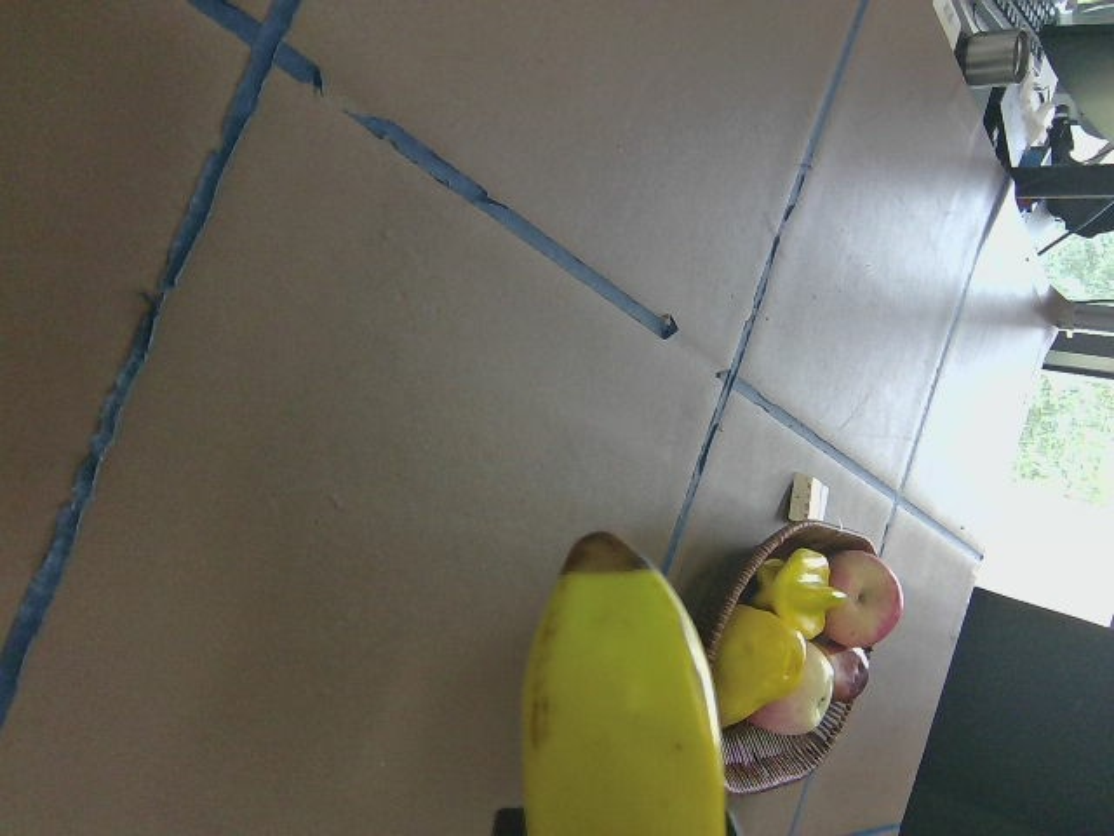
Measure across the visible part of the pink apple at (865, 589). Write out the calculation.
True size ~ 8.1 cm
Edge pixels: (861, 646), (868, 552)
Size in the image = sqrt((868 - 861)**2 + (646 - 552)**2) = 94 px
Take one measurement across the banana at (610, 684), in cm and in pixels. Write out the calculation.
True size ~ 3.2 cm
Edge pixels: (526, 684), (711, 684)
Size in the image = 711 - 526 = 185 px
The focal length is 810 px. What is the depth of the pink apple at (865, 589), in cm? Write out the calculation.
Depth = focal length * true size / size in the image = 810 * 8.1 / 94 = 69.8 cm
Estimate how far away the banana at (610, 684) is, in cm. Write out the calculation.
Depth = focal length * true size / size in the image = 810 * 3.2 / 185 = 14.0 cm
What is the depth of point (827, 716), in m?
0.759
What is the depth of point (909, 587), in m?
0.989
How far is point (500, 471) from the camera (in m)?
0.454
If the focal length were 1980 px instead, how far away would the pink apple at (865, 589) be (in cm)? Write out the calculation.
Depth = focal length * true size / size in the image = 1980 * 8.1 / 94 = 170.6 cm
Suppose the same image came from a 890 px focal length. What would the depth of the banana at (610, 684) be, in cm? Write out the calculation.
Depth = focal length * true size / size in the image = 890 * 3.2 / 185 = 15.4 cm
